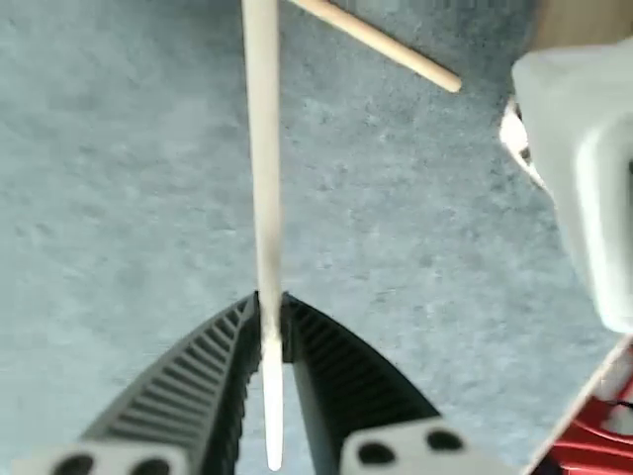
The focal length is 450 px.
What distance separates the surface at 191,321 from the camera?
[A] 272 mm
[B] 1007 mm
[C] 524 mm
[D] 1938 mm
A
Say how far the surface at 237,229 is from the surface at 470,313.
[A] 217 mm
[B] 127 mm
B
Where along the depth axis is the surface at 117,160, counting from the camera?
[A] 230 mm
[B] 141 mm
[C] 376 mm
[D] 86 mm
A
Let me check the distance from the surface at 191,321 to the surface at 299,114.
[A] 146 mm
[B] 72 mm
A
